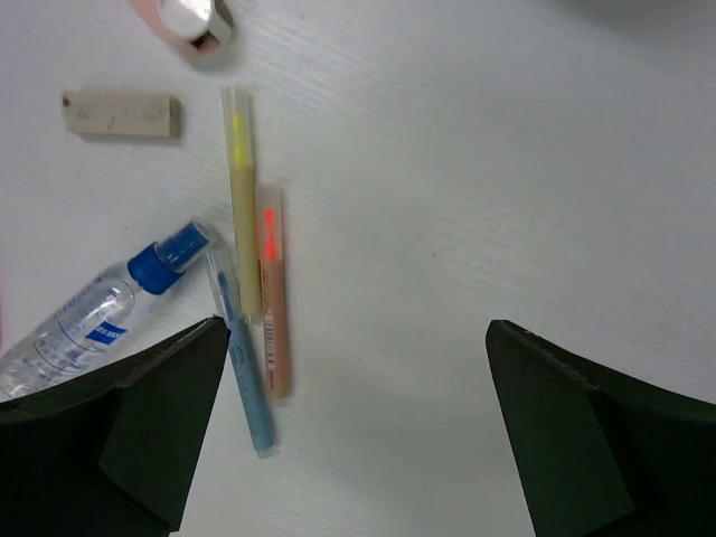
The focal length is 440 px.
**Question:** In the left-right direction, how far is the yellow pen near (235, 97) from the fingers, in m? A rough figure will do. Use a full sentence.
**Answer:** With respect to the gripper tips, the lateral displacement of the yellow pen near (235, 97) is 0.06 meters to the left.

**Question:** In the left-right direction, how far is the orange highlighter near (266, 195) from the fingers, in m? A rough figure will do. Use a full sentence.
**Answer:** With respect to the gripper tips, the lateral displacement of the orange highlighter near (266, 195) is 0.05 meters to the left.

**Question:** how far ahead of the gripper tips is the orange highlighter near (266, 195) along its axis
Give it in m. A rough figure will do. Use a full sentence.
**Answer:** The along-axis distance from the fingertips to the orange highlighter near (266, 195) works out to 0.10 meters.

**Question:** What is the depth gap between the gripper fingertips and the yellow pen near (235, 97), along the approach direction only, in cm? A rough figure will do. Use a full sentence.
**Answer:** Along where the gripper points, the separation between its tips and the yellow pen near (235, 97) is 13 centimeters.

